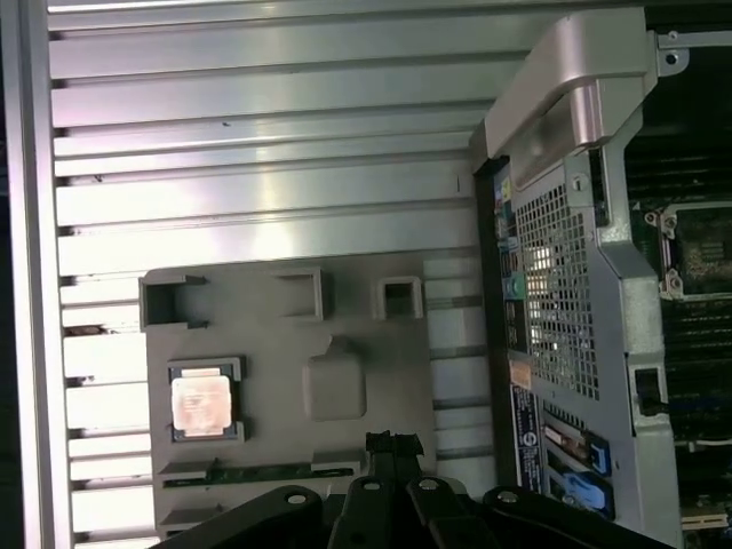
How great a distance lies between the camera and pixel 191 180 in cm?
35.8

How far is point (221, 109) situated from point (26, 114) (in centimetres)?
15.6

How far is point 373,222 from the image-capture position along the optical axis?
360 mm

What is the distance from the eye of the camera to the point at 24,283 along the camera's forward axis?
0.351 meters

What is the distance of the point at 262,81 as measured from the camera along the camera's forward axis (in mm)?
362

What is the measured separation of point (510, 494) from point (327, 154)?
302mm

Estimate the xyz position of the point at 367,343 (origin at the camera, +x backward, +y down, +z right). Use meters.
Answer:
(-0.352, 0.049, 0.001)

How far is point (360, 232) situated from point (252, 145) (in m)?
0.111

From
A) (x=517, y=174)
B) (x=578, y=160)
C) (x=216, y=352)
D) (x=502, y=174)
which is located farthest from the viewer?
(x=216, y=352)

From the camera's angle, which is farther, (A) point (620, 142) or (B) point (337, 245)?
(B) point (337, 245)

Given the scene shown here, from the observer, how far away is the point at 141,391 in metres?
0.350

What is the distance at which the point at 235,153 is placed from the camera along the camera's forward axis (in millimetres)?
360

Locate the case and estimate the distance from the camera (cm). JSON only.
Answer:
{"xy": [549, 287], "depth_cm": 26.3}

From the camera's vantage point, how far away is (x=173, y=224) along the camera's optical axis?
357 mm

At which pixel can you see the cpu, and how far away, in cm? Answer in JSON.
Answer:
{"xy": [203, 403], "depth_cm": 33.1}

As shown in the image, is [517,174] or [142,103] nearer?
[517,174]

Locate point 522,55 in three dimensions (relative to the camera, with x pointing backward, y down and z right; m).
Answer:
(-0.367, -0.184, 0.128)

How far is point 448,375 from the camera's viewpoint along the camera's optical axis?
1.171ft

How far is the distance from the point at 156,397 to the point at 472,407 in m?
0.246
